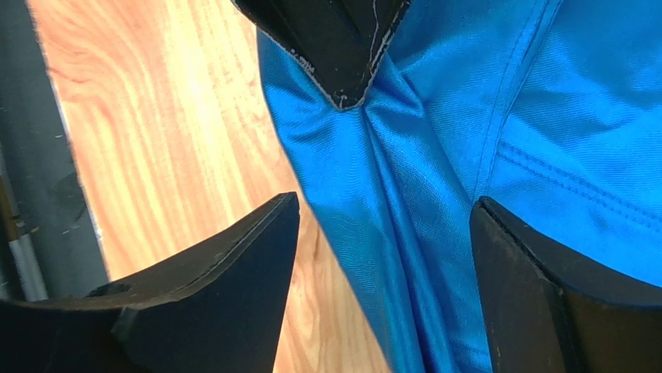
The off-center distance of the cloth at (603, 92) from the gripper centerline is 11 centimeters to the right.
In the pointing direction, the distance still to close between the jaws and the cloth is 8 centimeters.
